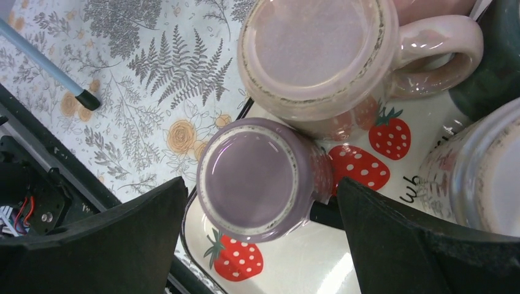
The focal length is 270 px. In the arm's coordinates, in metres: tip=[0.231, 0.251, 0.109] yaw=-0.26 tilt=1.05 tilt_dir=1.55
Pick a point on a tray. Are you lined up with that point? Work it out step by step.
Tray: pixel (306, 264)
Where the gripper would land if lowered vertically: (272, 182)
Offset right in the picture ≈ -0.002 m
Offset up in the picture ≈ -0.072 m
Picture right, in the arm's axes = (cos(yaw), sin(yaw)) = (cos(-0.26), sin(-0.26)) = (0.966, -0.257)
Picture up, in the arm's axes = (-sin(yaw), cos(yaw)) = (0.257, 0.966)
Move = offset right × picture right + offset up × picture up = -0.002 × (0.966, -0.257) + (-0.072) × (0.257, 0.966) = (-0.020, -0.069) m
New position = tip + move = (0.231, 0.251) + (-0.020, -0.069) = (0.211, 0.182) m
Distance to move = √((-0.020)² + (-0.069)²) = 0.072 m
Lined up (within 0.02 m)? 0.072 ≥ 0.02, so no
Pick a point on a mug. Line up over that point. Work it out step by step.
Mug: pixel (325, 50)
Where the gripper would land if lowered vertically: (272, 182)
Offset right in the picture ≈ 0.041 m
Offset up in the picture ≈ 0.065 m
Picture right, in the arm's axes = (cos(yaw), sin(yaw)) = (cos(-0.26), sin(-0.26)) = (0.966, -0.257)
Picture up, in the arm's axes = (-sin(yaw), cos(yaw)) = (0.257, 0.966)
Move = offset right × picture right + offset up × picture up = 0.041 × (0.966, -0.257) + 0.065 × (0.257, 0.966) = (0.056, 0.052) m
New position = tip + move = (0.231, 0.251) + (0.056, 0.052) = (0.287, 0.303) m
Distance to move = √(0.056² + 0.052²) = 0.076 m
Lined up already (within 0.02 m)? 0.076 ≥ 0.02, so no
